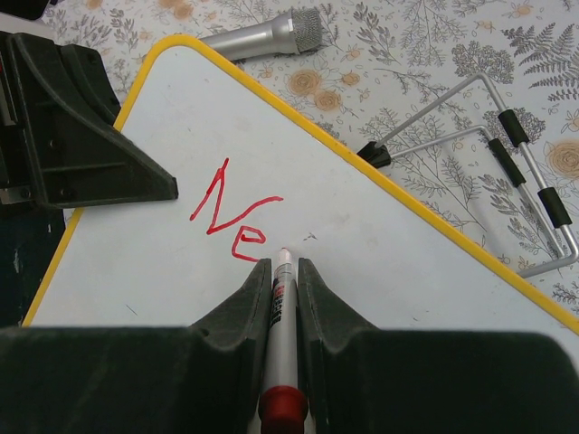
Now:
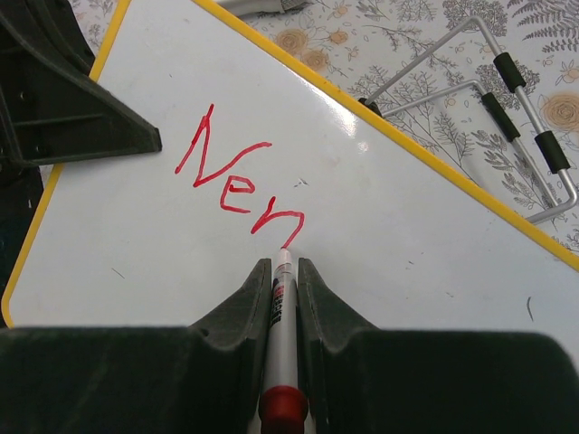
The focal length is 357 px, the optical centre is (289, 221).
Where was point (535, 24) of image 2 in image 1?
[541, 73]
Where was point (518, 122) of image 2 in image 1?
[524, 168]
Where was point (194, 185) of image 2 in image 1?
[208, 233]
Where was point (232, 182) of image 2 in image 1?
[244, 232]
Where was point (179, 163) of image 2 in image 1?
[194, 211]
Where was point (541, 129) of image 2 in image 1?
[543, 183]
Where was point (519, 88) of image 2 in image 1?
[522, 143]
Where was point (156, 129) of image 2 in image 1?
[174, 179]
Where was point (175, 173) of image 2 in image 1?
[190, 220]
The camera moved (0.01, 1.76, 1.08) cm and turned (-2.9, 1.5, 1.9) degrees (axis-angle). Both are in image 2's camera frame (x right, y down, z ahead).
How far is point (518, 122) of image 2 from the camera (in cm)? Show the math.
Match in image 1: (524, 168)
Lens distortion: small
With the camera's turn undone = (524, 168) rotated by (2.9, -1.5, -1.9) degrees = (511, 143)
Shift in y = 143 - 122 = 21 px
Pixels from centre = 143 - 221 = -78 px
Depth = (focal length * move down - pixels from centre * move ahead) / shift = (357 * 1.76 - (-78) * 1.08) / 21 = (628.32 - (-84.24)) / 21 = 712.56 / 21 = 33.9 cm
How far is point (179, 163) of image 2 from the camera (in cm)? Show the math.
Match in image 1: (194, 211)
Lens distortion: small
With the camera's turn undone = (194, 211) rotated by (2.9, -1.5, -1.9) degrees = (183, 196)
Shift in y = 196 - 163 = 33 px
Pixels from centre = 196 - 221 = -25 px
Depth = (focal length * move down - pixels from centre * move ahead) / shift = (357 * 1.76 - (-25) * 1.08) / 33 = (628.32 - (-27)) / 33 = 655.32 / 33 = 19.9 cm
